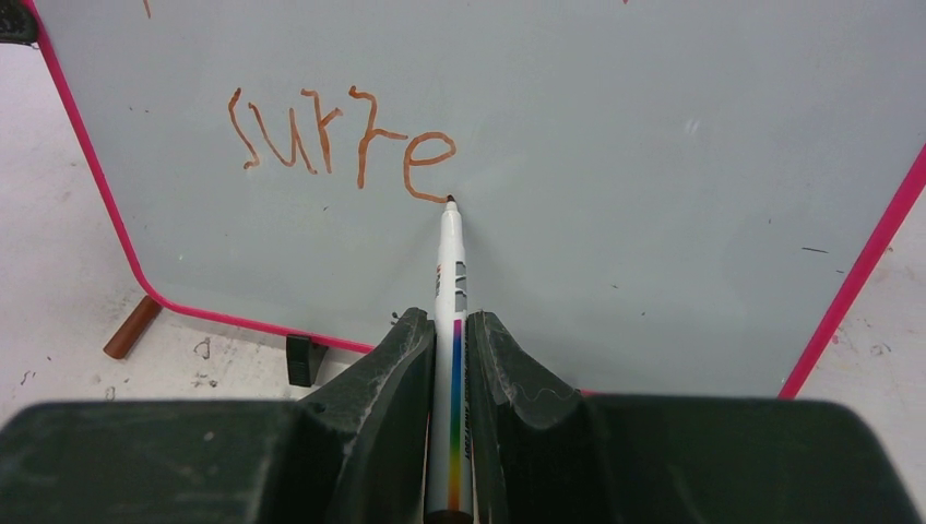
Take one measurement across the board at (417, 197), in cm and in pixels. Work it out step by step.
Actual span ≈ 35.4 cm
Opposite edges: (104, 197), (915, 197)
Span in pixels = 915 - 104 = 811 px
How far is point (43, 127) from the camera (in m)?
0.405
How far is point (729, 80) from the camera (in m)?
0.154
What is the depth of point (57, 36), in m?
0.206
